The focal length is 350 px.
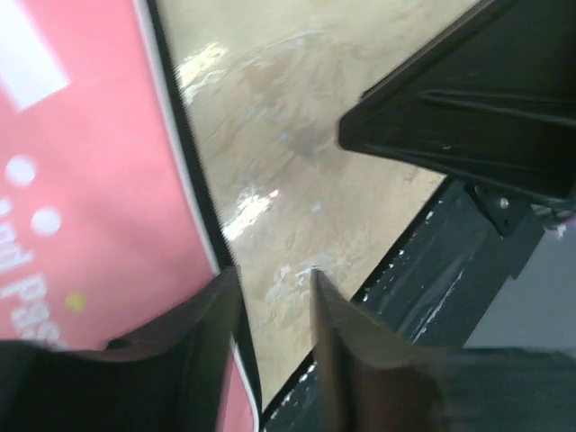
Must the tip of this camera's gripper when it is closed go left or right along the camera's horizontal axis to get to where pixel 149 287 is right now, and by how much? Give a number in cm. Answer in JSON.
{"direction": "left", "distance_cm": 6.4}

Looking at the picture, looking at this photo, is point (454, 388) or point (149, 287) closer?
point (454, 388)

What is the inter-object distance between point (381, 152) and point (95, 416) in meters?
0.115

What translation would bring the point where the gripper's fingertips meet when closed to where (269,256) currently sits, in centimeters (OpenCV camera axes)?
(-0.8, 0.1, 8.9)

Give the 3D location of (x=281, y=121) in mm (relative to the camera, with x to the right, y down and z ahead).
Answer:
(-9, -66, 237)

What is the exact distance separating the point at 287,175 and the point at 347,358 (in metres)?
0.186

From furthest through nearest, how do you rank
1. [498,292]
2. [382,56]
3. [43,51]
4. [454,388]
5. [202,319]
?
[498,292] → [382,56] → [43,51] → [202,319] → [454,388]

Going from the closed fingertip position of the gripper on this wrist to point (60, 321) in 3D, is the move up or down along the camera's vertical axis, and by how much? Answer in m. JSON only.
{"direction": "down", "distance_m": 0.024}

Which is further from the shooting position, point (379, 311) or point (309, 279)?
point (379, 311)

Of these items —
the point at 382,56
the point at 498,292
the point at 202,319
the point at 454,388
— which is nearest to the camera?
the point at 454,388

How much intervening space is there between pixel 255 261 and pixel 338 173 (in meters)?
0.089

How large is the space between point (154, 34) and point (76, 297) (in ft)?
0.490

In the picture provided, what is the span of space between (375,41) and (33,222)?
25.3 centimetres

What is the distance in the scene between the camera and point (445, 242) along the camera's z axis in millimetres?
300

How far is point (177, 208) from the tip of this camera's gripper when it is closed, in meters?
0.065

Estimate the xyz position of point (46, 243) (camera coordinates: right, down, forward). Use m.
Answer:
(-0.114, 0.011, 0.160)

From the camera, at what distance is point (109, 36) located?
163 mm

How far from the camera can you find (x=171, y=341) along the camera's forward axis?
0.074 metres

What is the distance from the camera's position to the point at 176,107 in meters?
0.208

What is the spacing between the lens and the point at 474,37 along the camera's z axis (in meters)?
0.101

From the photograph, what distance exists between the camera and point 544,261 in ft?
1.172

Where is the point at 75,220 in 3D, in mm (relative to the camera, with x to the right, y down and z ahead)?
(-103, 1, 163)

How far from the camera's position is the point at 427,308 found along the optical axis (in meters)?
0.293

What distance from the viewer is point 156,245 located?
174mm

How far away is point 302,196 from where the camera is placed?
24.6 centimetres

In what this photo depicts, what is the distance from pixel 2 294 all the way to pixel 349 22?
10.56 inches

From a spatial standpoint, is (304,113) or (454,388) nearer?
(454,388)
